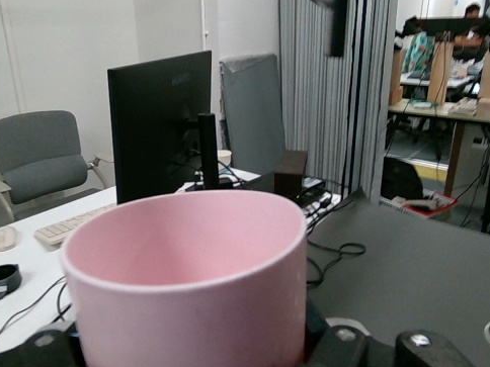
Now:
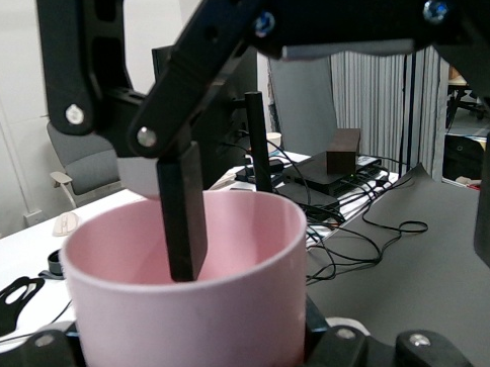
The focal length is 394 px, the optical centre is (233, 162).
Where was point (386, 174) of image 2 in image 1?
[329, 196]
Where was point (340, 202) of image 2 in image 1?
hidden
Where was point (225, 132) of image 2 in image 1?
[176, 152]
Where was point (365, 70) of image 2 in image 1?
[313, 92]
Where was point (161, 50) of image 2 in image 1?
[117, 70]
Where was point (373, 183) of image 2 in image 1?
[317, 205]
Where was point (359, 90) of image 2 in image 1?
[307, 111]
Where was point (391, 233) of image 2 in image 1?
[332, 254]
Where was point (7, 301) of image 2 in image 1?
out of view
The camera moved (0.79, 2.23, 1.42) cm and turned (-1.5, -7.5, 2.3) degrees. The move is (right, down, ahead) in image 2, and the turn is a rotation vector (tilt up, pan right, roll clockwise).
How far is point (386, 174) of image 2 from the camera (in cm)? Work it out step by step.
Match in image 1: (329, 196)
Lens distortion: small
Corrected for the turn = (329, 196) rotated by (1.5, 7.5, -2.3) degrees = (387, 182)
Parallax in y = 182 − 174 = 8 px, too small to triangulate
Estimated depth ≈ 114.5 cm
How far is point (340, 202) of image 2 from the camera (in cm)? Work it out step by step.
Match in image 1: hidden, so can't triangulate
Estimated depth ≈ 103.0 cm
